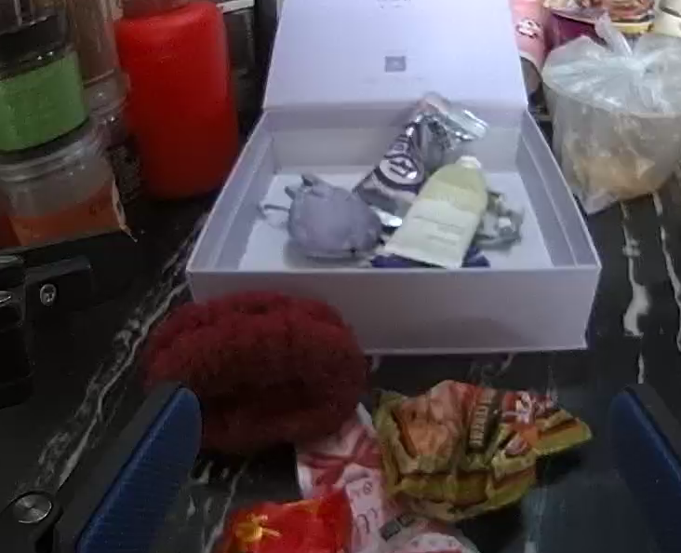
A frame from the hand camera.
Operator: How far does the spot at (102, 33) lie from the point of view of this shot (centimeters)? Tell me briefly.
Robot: The spot at (102, 33) is at a depth of 35.2 cm.
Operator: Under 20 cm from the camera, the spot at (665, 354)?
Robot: Nope.
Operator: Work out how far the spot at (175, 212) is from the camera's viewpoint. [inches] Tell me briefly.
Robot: The distance from the camera to the spot at (175, 212) is 18.0 in.
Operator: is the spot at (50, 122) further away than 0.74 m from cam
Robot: Nope.
